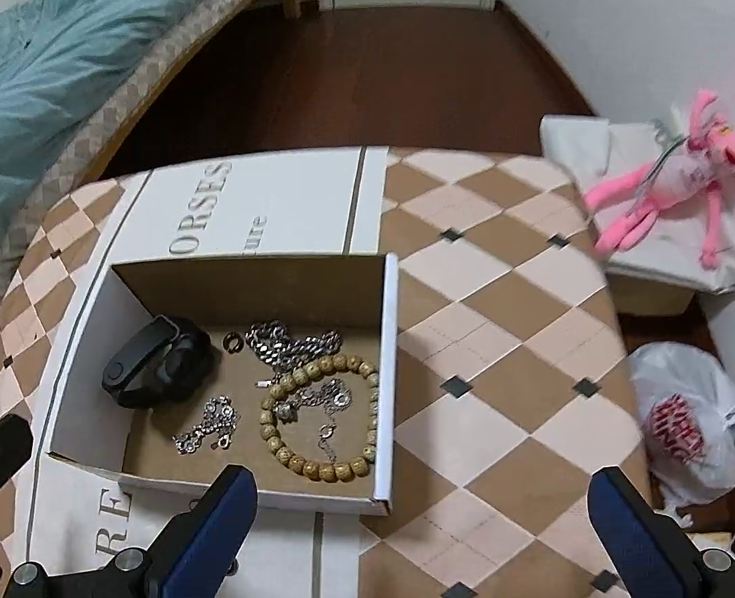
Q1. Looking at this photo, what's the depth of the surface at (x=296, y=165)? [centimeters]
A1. 37.3 cm

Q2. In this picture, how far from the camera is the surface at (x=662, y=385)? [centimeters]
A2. 55.2 cm

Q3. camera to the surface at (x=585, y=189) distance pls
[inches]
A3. 27.4 in

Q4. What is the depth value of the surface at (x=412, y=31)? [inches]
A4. 65.2 in

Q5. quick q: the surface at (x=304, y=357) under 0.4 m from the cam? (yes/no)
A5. yes

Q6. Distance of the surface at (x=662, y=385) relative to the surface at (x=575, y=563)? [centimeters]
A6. 52.3 cm

